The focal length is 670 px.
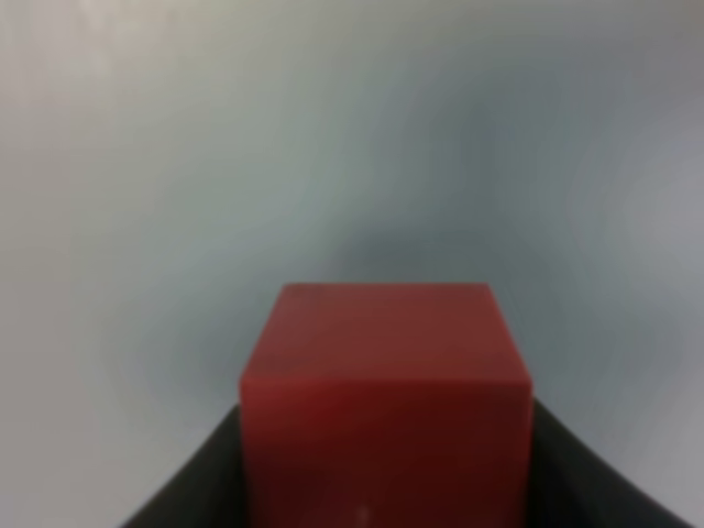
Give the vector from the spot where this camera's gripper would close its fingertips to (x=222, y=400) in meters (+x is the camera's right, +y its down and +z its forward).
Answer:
(-0.040, 0.009, 0.073)

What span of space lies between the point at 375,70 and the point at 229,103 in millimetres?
38

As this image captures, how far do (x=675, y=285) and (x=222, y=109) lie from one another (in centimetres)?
14.1

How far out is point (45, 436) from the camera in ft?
0.619

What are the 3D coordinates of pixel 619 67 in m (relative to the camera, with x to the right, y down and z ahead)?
(0.070, -0.052, 0.179)

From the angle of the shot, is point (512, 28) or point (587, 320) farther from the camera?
point (587, 320)

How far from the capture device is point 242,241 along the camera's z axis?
179 mm

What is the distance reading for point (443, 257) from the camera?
18.8 cm

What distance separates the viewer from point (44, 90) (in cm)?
16.0

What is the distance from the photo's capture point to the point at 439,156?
0.587 ft

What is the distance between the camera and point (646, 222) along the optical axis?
0.194 metres

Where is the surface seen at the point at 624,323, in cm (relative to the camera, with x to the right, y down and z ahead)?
(8.1, 1.8, 20.4)

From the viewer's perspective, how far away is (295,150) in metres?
0.173

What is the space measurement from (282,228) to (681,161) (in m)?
0.113

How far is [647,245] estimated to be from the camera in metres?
0.196

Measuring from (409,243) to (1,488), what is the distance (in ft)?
0.444

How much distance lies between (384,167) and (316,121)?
2.2 cm

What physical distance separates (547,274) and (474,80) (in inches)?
2.35

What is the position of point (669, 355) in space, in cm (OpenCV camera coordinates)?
(9.8, 2.8, 21.0)

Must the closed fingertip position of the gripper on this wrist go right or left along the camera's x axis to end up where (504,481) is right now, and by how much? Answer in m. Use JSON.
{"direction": "right", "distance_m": 0.020}

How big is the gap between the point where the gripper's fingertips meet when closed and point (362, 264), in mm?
72

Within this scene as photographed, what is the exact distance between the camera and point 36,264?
0.173 meters

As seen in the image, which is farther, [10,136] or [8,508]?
[8,508]

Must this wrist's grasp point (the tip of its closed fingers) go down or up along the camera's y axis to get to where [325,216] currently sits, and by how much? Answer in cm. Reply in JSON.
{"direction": "up", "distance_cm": 4.3}
